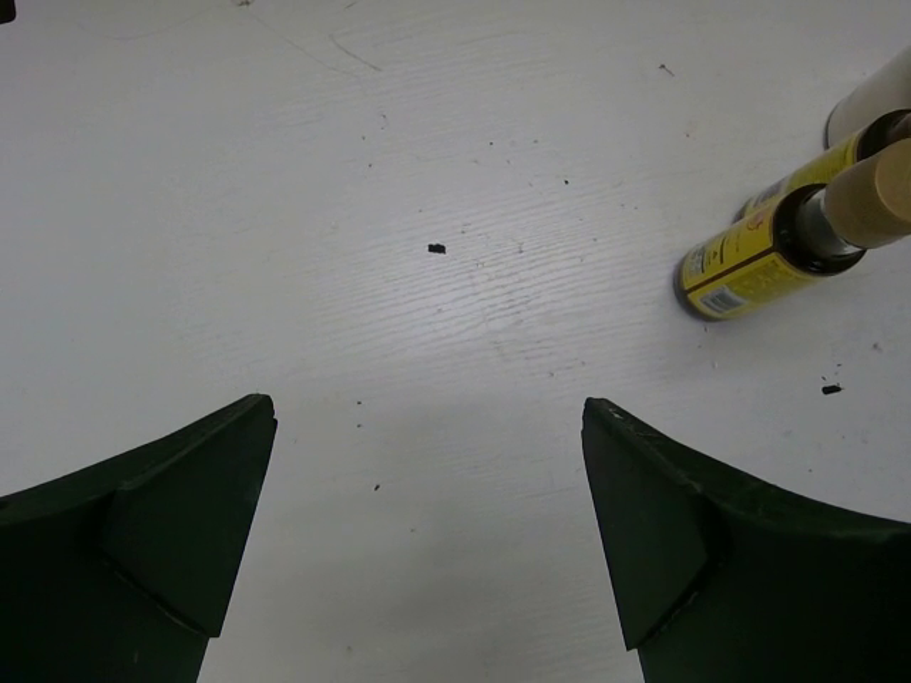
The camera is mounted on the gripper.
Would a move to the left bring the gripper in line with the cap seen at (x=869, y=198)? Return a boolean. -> False
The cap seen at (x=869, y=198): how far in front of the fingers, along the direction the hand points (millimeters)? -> Something like 62 mm.
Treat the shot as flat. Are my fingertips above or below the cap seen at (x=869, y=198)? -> The fingertips appear below the cap seen at (x=869, y=198) in the shot.
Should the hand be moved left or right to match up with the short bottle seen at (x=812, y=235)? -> Looks like right.
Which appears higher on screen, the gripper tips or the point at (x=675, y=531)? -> The gripper tips are higher in the image.
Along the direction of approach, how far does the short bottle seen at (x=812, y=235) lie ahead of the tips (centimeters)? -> Approximately 8.0 cm.
